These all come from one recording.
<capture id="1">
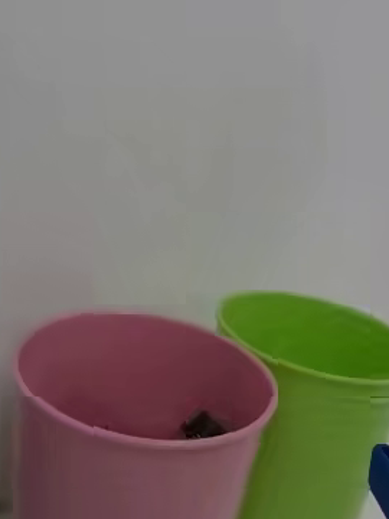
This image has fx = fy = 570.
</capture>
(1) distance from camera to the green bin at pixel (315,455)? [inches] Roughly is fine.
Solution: 16
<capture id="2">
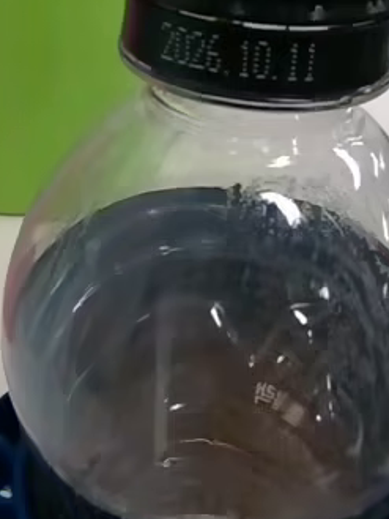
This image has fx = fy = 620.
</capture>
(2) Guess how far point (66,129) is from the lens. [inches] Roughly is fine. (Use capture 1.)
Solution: 16
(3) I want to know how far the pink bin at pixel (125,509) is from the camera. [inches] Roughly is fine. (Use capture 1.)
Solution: 11
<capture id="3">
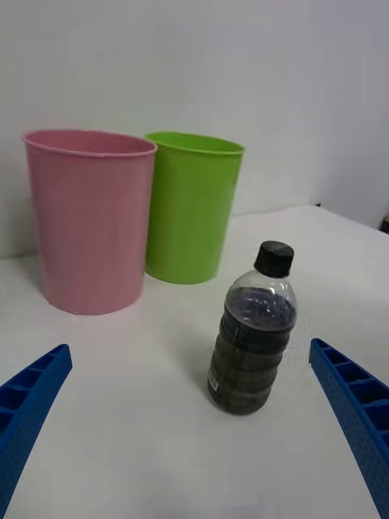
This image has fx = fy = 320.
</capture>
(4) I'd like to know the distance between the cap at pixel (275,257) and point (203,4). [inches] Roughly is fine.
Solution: 20
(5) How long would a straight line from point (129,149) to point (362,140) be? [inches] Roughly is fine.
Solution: 35
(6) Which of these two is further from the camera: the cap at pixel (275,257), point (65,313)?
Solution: point (65,313)
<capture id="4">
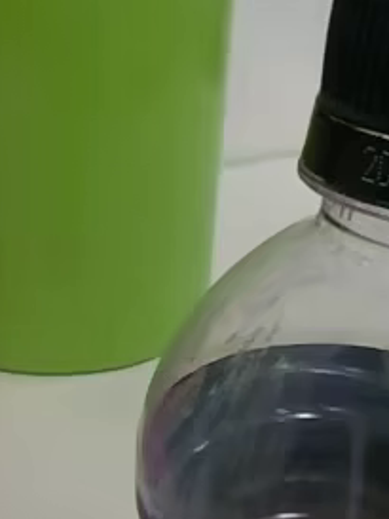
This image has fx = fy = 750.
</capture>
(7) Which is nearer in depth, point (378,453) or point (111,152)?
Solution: point (378,453)
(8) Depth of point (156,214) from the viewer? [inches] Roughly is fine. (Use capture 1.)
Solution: 19
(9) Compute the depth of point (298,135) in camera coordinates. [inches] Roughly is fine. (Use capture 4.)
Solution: 27
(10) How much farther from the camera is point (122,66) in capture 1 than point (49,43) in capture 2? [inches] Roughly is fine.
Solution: 6
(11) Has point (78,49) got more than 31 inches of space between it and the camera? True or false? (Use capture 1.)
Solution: false
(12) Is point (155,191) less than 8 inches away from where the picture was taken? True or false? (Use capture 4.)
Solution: false
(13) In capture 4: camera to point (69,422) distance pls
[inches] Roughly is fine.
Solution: 12
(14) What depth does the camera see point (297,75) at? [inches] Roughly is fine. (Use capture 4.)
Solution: 26
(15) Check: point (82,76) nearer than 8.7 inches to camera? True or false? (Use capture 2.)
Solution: false
